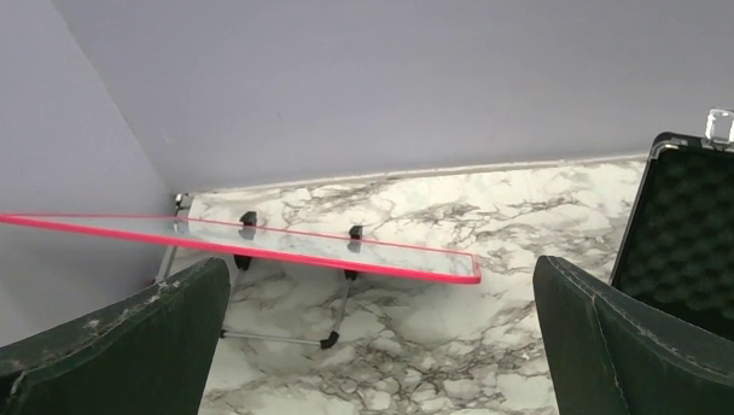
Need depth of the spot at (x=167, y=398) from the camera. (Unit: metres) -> 0.113
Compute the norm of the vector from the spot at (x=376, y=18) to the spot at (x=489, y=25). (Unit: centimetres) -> 13.9
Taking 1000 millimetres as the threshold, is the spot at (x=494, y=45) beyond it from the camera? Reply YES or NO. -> NO.
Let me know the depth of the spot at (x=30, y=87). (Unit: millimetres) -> 580
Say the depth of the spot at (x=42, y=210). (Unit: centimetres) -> 58.2
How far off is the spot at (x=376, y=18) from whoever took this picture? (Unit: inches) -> 24.7
